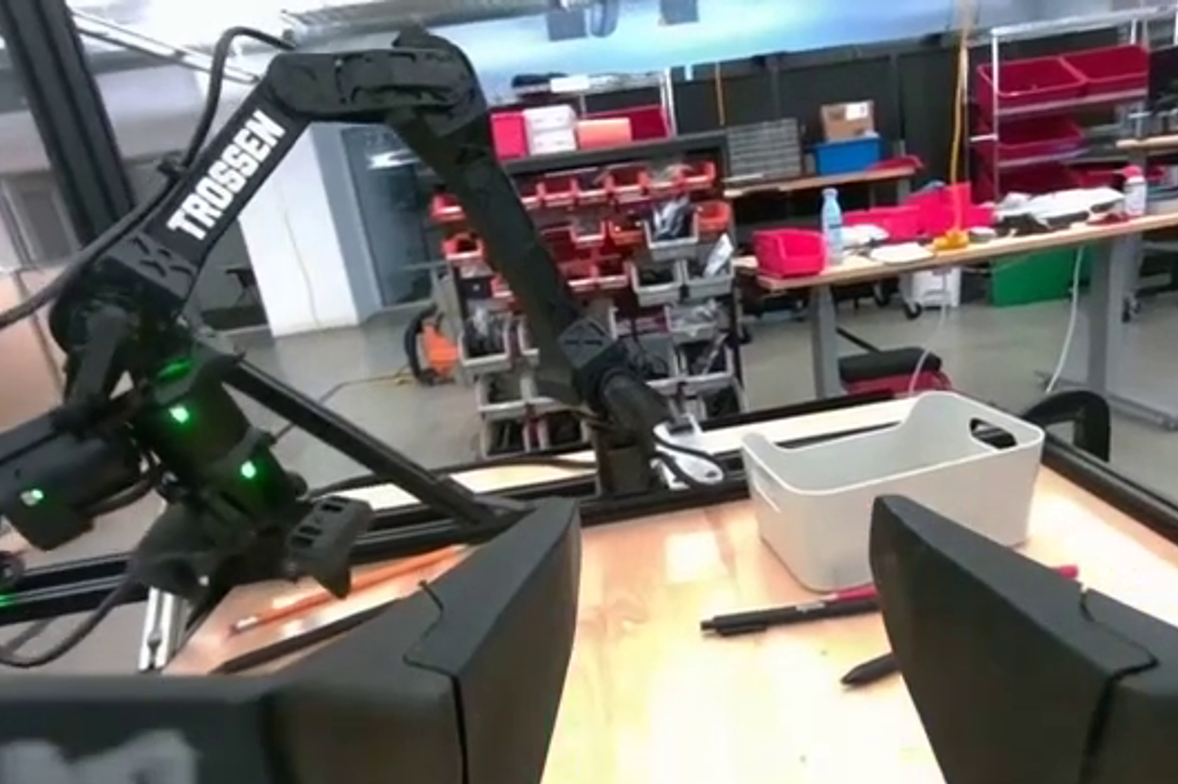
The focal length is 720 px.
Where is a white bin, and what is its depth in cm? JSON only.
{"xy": [965, 478], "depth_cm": 48.1}
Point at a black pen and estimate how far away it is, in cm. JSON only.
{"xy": [861, 669], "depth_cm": 41.1}
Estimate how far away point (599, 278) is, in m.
2.210
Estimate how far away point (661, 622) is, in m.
0.491
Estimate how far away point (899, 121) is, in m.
4.416
